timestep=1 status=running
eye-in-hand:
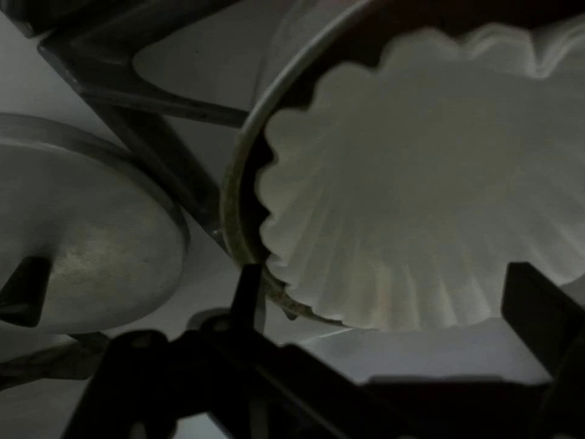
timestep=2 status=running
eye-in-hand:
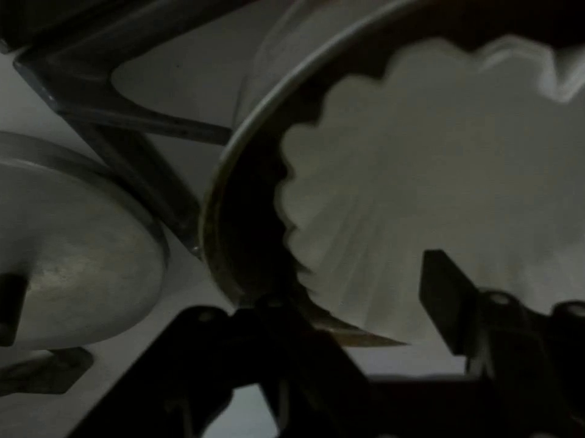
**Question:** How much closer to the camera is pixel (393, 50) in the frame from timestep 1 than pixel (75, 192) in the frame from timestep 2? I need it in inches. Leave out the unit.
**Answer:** 3.7

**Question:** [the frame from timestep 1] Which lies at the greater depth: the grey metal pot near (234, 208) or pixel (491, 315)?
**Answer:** pixel (491, 315)

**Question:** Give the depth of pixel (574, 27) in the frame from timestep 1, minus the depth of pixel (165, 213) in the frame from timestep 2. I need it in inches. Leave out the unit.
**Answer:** -5.0

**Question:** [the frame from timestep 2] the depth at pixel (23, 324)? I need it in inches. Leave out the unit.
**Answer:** 10.3

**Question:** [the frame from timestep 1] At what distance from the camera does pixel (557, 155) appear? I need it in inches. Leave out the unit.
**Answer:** 6.4

